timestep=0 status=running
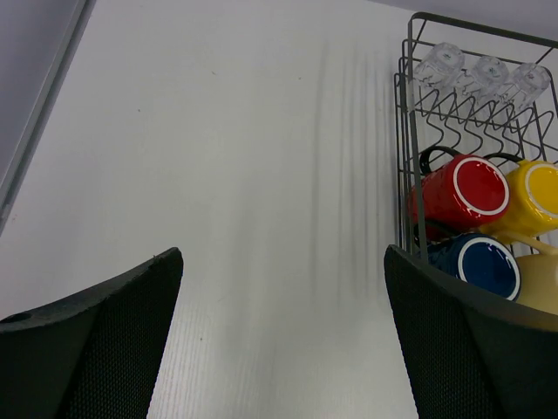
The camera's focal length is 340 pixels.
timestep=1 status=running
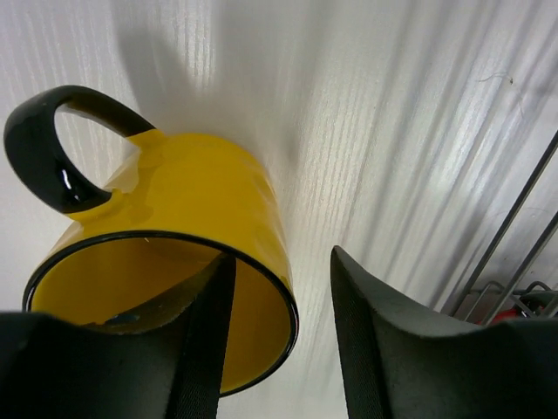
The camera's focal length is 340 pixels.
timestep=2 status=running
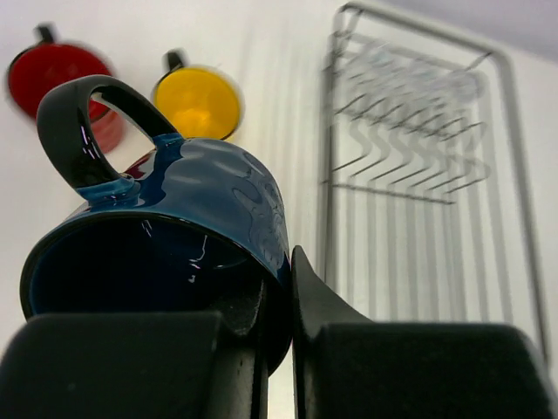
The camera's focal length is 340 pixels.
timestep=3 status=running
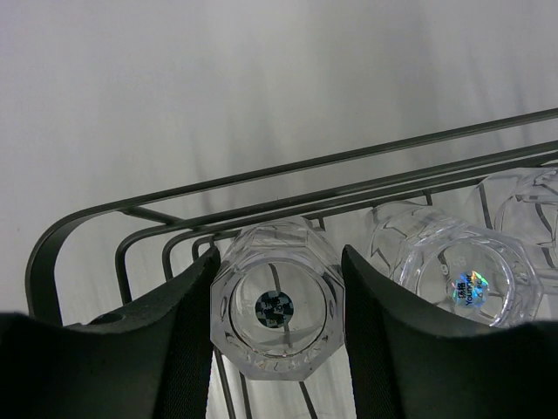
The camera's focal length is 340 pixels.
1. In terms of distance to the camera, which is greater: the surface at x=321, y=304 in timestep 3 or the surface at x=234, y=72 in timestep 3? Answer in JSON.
{"estimate": "surface at x=234, y=72 in timestep 3"}
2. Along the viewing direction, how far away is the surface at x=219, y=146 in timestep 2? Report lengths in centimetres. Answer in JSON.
{"estimate_cm": 14.8}
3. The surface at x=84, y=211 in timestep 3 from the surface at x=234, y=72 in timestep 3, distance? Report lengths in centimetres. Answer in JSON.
{"estimate_cm": 13.8}
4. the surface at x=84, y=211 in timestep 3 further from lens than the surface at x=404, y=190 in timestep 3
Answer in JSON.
{"estimate": false}
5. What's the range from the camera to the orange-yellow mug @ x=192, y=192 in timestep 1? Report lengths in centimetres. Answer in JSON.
{"estimate_cm": 11.0}
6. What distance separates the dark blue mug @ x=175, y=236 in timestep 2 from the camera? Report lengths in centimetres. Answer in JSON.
{"estimate_cm": 16.9}
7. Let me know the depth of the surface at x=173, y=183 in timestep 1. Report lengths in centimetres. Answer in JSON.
{"estimate_cm": 11.2}
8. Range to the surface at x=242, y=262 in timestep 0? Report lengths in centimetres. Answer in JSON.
{"estimate_cm": 41.8}
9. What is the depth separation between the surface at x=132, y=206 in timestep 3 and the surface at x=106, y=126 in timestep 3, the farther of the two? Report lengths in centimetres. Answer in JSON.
{"estimate_cm": 10.8}
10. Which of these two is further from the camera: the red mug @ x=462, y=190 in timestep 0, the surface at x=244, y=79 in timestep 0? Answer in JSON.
{"estimate": "surface at x=244, y=79 in timestep 0"}
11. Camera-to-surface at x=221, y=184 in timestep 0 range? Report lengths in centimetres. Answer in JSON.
{"estimate_cm": 44.6}
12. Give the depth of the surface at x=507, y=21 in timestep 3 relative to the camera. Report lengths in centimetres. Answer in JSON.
{"estimate_cm": 20.3}
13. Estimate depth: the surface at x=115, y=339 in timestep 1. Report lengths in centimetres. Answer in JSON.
{"estimate_cm": 4.7}
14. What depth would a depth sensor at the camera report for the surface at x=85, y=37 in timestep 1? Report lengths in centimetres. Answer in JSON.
{"estimate_cm": 13.6}
